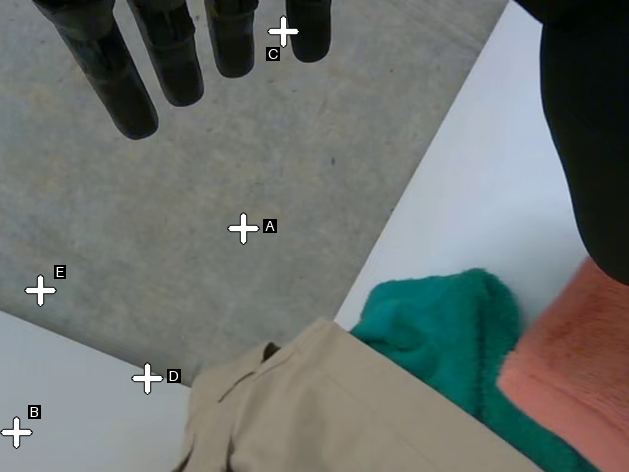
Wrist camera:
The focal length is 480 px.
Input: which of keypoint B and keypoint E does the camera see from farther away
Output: keypoint E
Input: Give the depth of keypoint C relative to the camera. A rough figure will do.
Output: around 22 inches
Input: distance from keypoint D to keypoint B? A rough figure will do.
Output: around 6 inches
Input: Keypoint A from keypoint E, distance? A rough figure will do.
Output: around 11 inches
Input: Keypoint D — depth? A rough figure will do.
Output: around 25 inches
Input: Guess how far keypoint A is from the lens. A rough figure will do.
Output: around 24 inches
